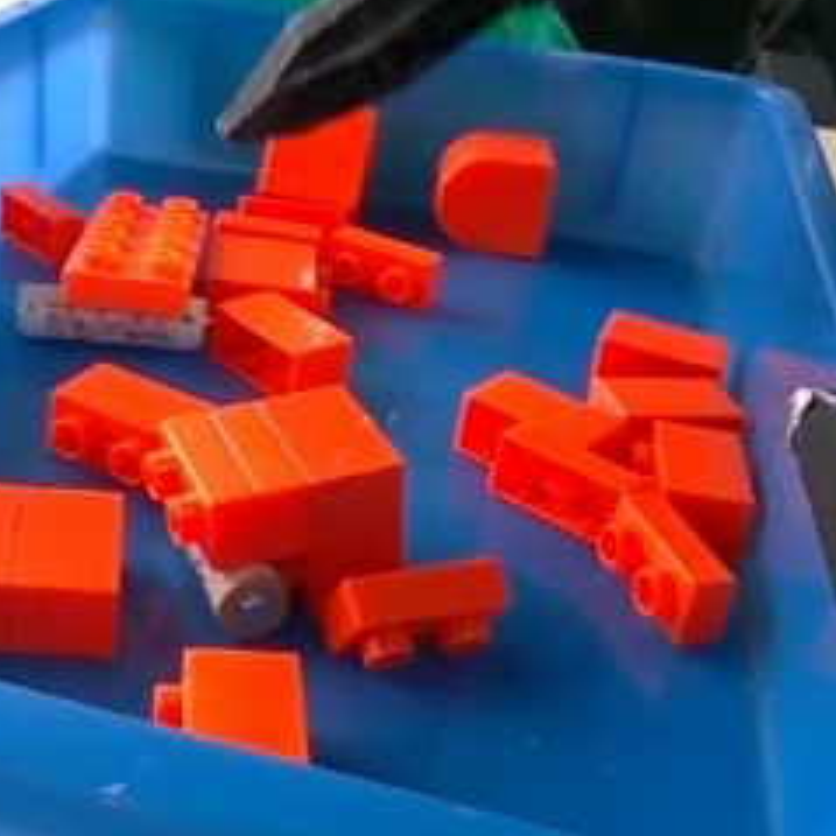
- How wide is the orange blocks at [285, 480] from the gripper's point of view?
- ~4.2 centimeters
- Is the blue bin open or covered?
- The blue bin is open at the top.
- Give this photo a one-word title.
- Blocks
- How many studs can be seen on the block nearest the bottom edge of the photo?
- Just one.
